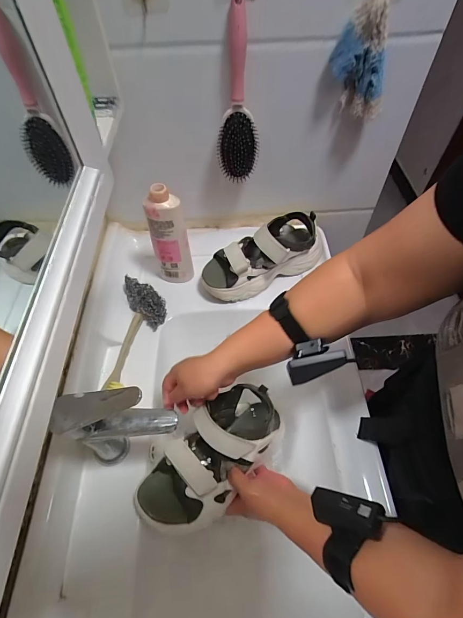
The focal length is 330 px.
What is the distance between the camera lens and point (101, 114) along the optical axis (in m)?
0.451

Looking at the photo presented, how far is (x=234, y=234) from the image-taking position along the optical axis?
2.382 ft

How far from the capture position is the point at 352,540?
32.1cm

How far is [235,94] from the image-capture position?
1.683 ft

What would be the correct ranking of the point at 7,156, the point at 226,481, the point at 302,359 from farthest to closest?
the point at 7,156 → the point at 226,481 → the point at 302,359

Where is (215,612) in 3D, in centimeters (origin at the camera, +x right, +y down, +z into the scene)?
(-2.1, 39.0, 40.0)

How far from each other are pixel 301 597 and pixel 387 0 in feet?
2.557

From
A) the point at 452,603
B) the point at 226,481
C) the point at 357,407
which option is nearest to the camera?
the point at 452,603

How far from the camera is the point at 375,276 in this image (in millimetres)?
347

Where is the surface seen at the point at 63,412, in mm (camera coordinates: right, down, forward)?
(-184, 114, 355)

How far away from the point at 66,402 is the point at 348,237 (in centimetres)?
67.8

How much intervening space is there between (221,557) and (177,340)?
0.359 metres

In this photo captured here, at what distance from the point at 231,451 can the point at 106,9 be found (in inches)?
22.88

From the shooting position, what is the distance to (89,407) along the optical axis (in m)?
0.365

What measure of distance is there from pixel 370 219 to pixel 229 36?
457 millimetres

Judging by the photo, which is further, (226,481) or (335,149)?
(335,149)

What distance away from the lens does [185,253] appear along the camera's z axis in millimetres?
627

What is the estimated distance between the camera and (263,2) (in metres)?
0.450

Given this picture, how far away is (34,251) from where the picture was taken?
23.06 inches

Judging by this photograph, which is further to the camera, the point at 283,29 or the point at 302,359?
the point at 283,29

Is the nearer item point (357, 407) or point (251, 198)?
point (357, 407)

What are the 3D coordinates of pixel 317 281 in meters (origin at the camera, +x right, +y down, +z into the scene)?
(0.103, -0.032, 0.394)

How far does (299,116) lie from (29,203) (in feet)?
1.798
